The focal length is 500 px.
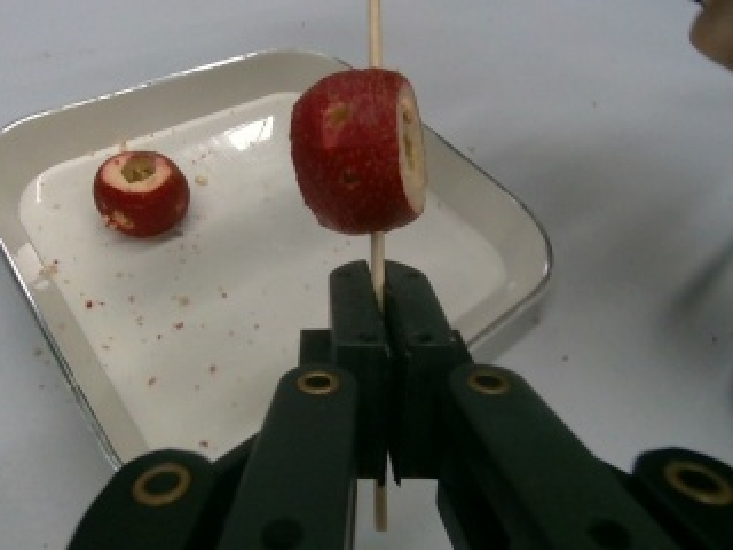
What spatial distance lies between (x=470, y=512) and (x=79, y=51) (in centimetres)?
24.9

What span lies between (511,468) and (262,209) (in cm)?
14.0

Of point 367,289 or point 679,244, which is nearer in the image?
point 367,289

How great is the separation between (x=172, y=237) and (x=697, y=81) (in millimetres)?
313

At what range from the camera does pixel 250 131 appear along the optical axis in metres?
0.201

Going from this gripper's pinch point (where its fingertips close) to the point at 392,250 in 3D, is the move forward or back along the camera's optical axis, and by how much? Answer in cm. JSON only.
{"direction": "forward", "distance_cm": 6.4}

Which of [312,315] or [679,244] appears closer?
[312,315]

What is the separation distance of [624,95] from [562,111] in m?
0.049

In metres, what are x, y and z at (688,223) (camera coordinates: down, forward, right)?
(-0.022, 0.224, 0.137)

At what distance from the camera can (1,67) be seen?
20.0cm

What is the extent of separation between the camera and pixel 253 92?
8.36 inches

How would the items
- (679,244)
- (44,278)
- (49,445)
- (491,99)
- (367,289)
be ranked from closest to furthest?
(367,289)
(49,445)
(44,278)
(679,244)
(491,99)

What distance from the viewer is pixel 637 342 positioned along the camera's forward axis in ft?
0.586

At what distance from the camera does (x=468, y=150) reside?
0.227 m

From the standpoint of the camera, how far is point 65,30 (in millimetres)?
224

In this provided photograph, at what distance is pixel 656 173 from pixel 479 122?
0.085m

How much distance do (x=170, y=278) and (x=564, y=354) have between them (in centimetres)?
13.0

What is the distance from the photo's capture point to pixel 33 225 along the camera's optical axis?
15.3 cm

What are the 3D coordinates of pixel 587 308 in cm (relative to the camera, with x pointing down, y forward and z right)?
(1.2, 18.4, 7.8)

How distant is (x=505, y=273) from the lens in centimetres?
18.1

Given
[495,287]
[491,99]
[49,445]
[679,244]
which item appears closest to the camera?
[49,445]

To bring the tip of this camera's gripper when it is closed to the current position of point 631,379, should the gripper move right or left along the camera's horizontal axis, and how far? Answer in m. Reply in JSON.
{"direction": "right", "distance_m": 0.086}

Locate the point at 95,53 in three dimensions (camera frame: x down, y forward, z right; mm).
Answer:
(-102, 217, -125)

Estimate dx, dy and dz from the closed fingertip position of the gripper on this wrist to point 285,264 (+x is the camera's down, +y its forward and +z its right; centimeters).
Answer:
(-1.1, 5.0, -2.7)

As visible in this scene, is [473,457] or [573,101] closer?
[473,457]

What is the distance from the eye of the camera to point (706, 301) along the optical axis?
0.646 feet

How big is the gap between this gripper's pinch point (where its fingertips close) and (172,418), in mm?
60
